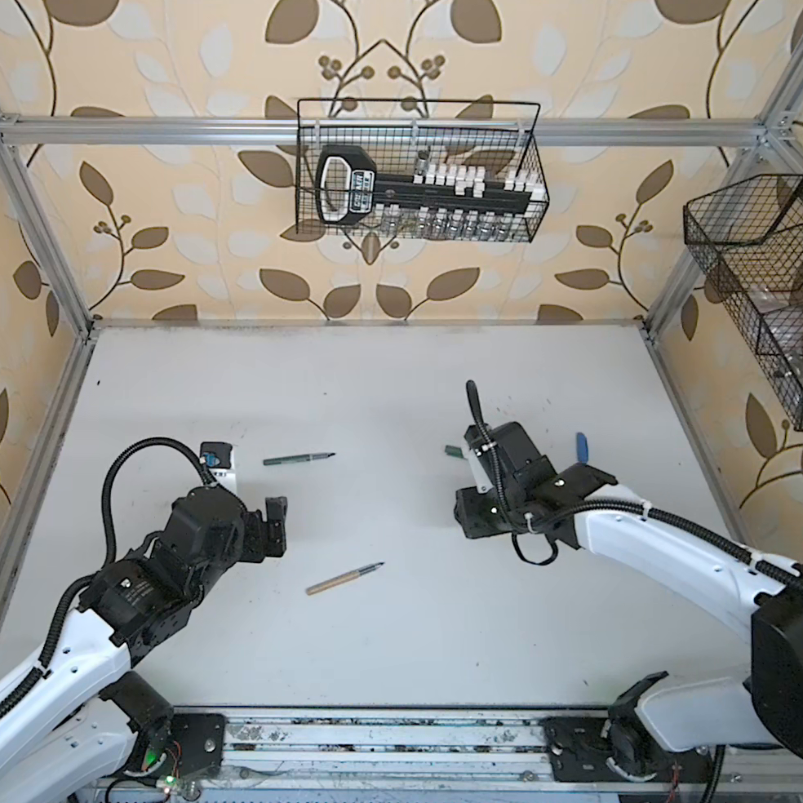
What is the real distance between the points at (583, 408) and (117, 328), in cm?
91.8
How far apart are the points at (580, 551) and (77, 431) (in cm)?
85.0
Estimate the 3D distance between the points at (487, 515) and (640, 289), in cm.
69.1
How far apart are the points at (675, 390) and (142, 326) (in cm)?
106.7
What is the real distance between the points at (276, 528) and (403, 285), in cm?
63.7
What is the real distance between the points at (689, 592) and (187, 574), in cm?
44.4
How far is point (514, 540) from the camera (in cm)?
76.0
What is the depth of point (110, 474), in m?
0.684
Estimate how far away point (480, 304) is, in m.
1.222
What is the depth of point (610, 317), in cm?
124.7
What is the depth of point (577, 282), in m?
1.185
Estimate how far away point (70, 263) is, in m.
1.158
